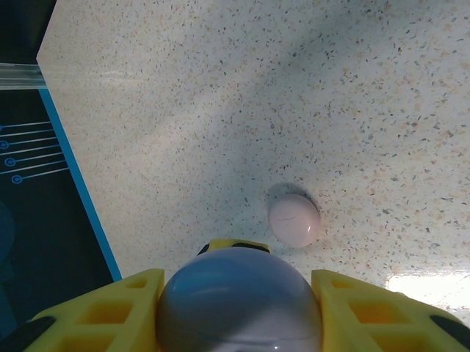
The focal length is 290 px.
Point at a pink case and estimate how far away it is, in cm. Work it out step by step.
Position in the image: (293, 219)
Endpoints: (277, 199), (313, 242)
Apparent size = sqrt((313 - 277)^2 + (242 - 199)^2) = 56 px
Physical size ≈ 4.9 cm
Depth = focal length * physical size / apparent size = 290 * 4.9 / 56 = 25.4 cm
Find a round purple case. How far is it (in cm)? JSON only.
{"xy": [238, 301], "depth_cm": 7.3}
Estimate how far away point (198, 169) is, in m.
0.34
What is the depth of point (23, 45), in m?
0.55
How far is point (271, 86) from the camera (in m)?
0.25
